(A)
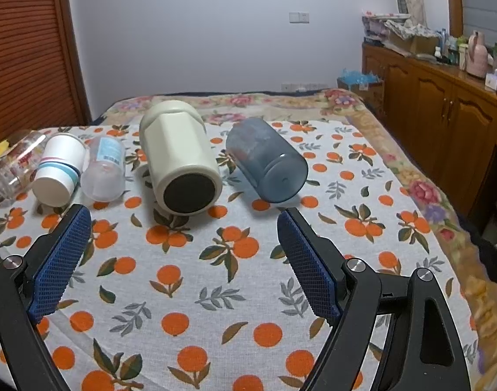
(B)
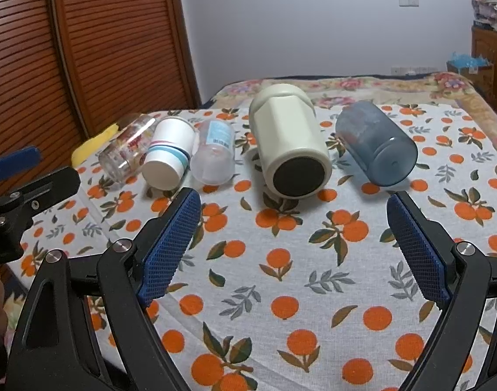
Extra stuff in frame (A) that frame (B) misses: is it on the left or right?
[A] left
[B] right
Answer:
B
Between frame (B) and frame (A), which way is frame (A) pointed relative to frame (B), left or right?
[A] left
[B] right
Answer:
B
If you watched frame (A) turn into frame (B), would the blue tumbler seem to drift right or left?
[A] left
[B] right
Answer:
B
